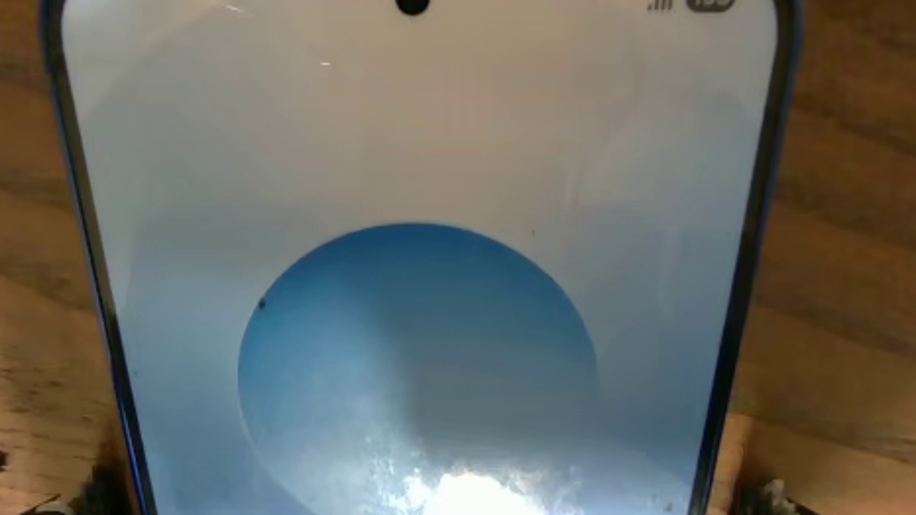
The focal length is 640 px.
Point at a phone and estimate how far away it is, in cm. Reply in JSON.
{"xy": [423, 152], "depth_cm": 6.8}
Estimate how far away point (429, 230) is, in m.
0.07
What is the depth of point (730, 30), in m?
0.06
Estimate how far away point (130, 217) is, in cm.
7.1
